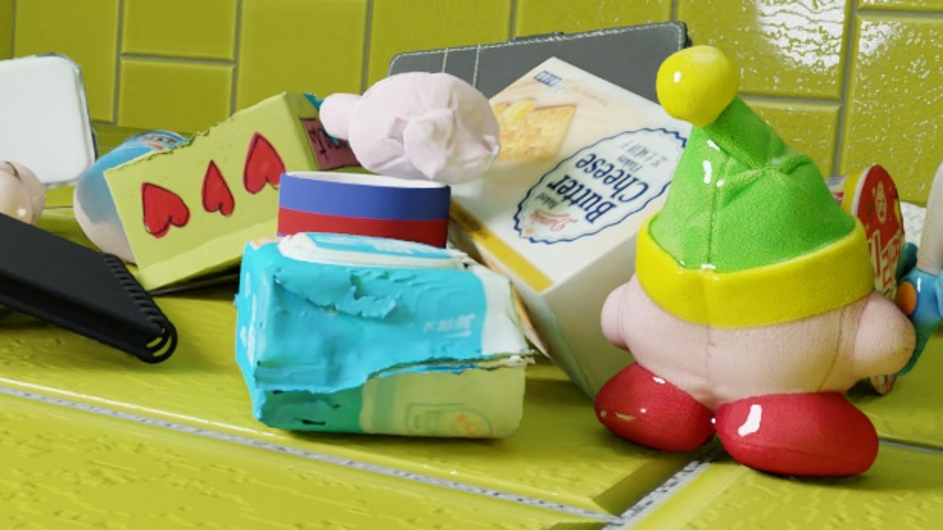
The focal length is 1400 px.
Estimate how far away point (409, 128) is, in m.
0.577
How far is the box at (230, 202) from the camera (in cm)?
81.4
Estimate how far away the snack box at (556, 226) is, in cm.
63.0
